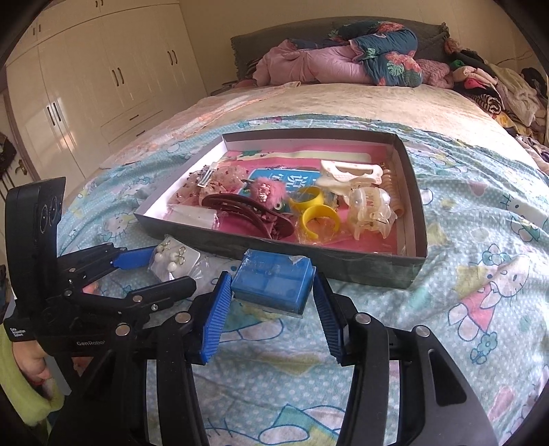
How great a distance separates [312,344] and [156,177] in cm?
42.1

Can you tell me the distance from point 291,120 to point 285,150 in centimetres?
18.0

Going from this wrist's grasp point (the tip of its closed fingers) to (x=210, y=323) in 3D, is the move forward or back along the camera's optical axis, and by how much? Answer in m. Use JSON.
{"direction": "back", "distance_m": 0.053}

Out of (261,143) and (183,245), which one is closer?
(183,245)

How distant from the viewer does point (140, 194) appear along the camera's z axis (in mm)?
327

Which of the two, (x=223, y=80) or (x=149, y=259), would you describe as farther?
(x=223, y=80)

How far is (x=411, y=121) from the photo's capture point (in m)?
0.375

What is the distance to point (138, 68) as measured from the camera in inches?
57.25

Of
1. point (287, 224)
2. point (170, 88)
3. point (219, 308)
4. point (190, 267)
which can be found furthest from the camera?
point (170, 88)

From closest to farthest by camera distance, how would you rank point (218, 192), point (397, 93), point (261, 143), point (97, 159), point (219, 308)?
point (219, 308)
point (218, 192)
point (261, 143)
point (397, 93)
point (97, 159)

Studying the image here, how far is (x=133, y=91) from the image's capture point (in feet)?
5.044

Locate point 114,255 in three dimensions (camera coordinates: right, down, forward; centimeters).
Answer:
(-15.1, 2.9, 15.9)

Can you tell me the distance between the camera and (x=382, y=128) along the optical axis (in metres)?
0.344

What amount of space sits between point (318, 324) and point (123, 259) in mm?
181

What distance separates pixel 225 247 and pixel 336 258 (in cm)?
9.0

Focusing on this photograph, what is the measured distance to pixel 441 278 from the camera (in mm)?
122

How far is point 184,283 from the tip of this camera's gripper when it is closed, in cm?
6.6

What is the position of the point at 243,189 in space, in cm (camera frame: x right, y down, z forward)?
(-3.5, -4.4, 25.1)

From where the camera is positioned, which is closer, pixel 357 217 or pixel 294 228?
pixel 357 217

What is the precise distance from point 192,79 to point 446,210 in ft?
9.980

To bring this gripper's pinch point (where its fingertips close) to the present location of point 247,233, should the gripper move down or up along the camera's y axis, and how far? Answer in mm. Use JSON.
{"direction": "up", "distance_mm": 29}

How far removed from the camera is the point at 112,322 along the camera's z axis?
3.54 inches

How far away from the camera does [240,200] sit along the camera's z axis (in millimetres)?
203

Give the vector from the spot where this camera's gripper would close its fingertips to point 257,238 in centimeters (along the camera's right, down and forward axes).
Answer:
(-1.2, -2.7, 2.0)

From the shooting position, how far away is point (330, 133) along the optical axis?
0.951 feet

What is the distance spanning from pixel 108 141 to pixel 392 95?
2307mm

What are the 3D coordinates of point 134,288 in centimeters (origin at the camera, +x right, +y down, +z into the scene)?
(-14.8, 6.8, 18.4)
